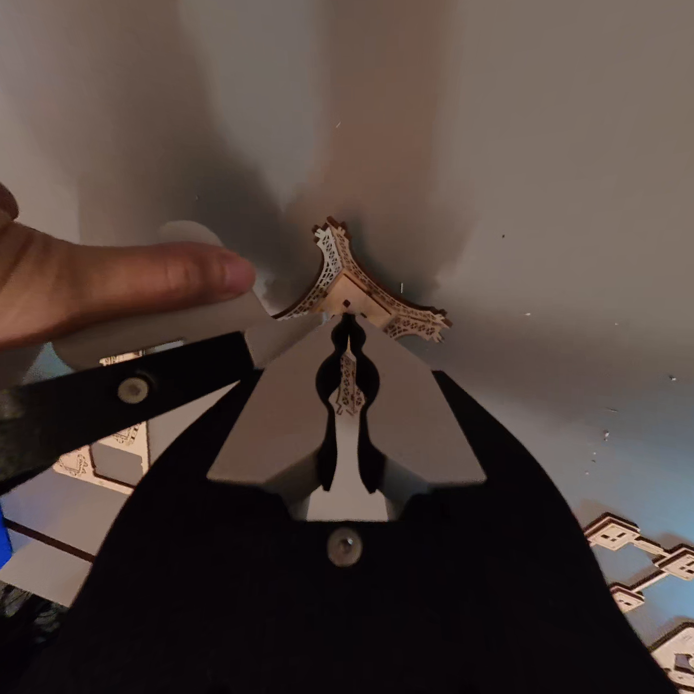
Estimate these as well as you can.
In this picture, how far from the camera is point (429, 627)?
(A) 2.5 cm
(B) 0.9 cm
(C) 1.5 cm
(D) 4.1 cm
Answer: D
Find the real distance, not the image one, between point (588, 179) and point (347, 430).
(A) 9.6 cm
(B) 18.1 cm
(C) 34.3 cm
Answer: B
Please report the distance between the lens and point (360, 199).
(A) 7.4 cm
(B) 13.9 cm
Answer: B
